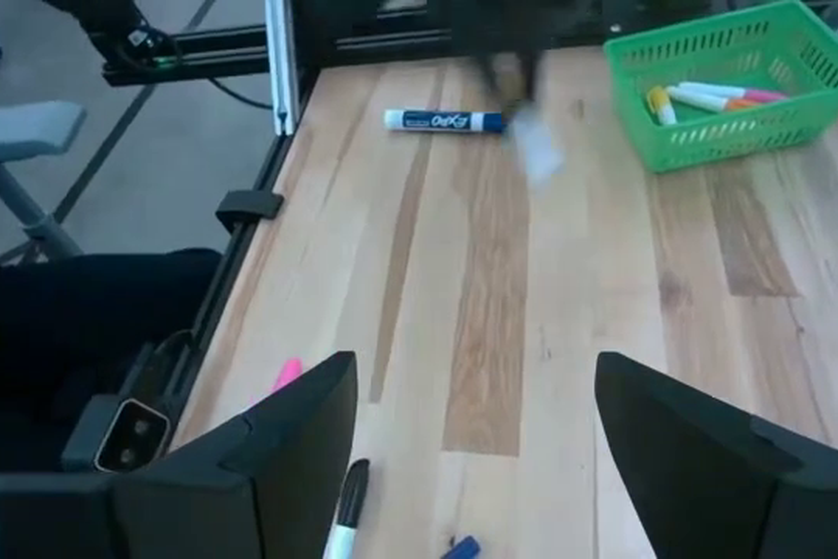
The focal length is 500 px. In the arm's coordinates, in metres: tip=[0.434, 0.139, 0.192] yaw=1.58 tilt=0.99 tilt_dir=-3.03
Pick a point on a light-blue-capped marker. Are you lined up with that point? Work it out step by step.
Light-blue-capped marker: pixel (415, 121)
Where the gripper would land if lowered vertically: (506, 528)
Error right in the picture ≈ -0.052 m
Error up in the picture ≈ 0.332 m
Picture right, in the arm's axes = (cos(yaw), sin(yaw)) = (cos(1.58), sin(1.58)) = (-0.009, 1.000)
Picture up, in the arm's axes = (-sin(yaw), cos(yaw)) = (-1.000, -0.009)
Move = error right × picture right + error up × picture up = -0.052 × (-0.009, 1.000) + 0.332 × (-1.000, -0.009) = (-0.332, -0.055) m
Target = tip + move = (0.434, 0.139) + (-0.332, -0.055) = (0.102, 0.084) m
Distance to move = √((-0.332)² + (-0.055)²) = 0.337 m
Lined up (within 0.02 m)? 0.337 ≥ 0.02, so no
